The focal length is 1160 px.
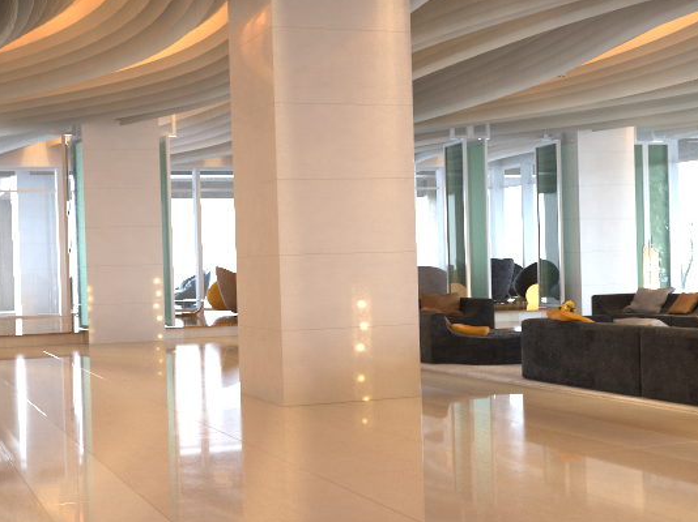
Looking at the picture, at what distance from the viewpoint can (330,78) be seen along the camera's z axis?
9.69m

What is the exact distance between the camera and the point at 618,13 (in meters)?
12.5

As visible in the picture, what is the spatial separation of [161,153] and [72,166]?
1501 millimetres

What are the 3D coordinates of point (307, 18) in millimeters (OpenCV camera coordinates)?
(-344, -2004, 9632)

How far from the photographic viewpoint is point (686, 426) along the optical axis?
7.85 metres

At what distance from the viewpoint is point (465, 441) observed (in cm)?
741

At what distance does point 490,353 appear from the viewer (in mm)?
12563

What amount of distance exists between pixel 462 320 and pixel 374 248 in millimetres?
7389

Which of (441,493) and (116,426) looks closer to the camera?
(441,493)

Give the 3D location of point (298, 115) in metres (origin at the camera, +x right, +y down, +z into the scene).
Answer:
(-0.42, -1.20, 9.59)

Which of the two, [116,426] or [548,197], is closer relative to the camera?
[116,426]

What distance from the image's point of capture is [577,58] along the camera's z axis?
567 inches

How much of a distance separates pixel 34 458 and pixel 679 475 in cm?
384

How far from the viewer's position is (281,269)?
9.51 m

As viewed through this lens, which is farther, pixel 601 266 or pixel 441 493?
pixel 601 266

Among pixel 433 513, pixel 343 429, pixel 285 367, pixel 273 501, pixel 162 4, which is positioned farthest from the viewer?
pixel 162 4

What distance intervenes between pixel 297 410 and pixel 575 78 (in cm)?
990

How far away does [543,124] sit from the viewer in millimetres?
21226

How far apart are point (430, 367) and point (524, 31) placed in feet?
12.2

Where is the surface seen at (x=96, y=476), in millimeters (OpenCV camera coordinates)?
(-1428, 1221, 6467)

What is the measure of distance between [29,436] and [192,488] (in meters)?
2.55

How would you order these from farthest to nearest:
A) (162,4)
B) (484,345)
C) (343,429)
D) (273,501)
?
1. (484,345)
2. (162,4)
3. (343,429)
4. (273,501)

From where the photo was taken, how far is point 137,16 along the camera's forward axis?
1219cm
